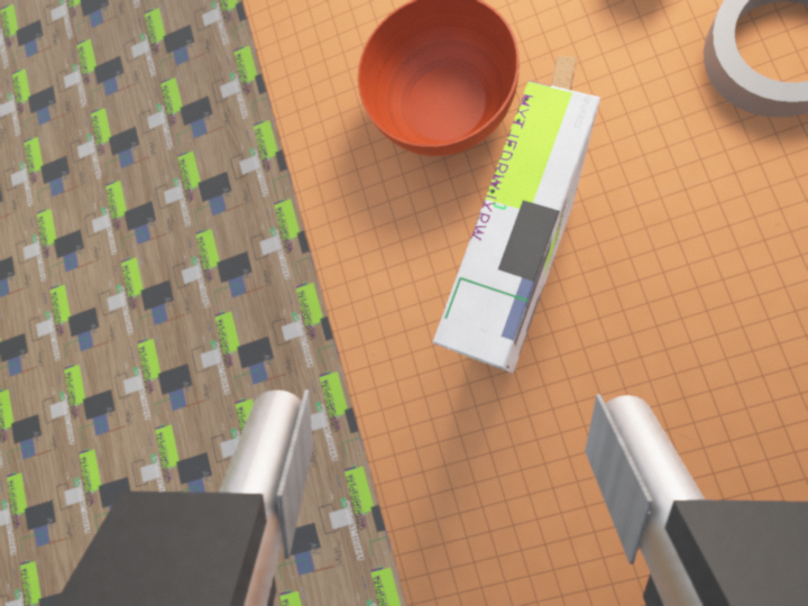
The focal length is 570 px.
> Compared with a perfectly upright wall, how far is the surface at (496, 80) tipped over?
44 degrees
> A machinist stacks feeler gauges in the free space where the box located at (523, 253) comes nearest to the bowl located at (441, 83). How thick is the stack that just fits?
42 mm
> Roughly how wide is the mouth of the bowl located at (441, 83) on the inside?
114 mm
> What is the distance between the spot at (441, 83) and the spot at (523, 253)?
255 mm
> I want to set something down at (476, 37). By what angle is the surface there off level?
59 degrees
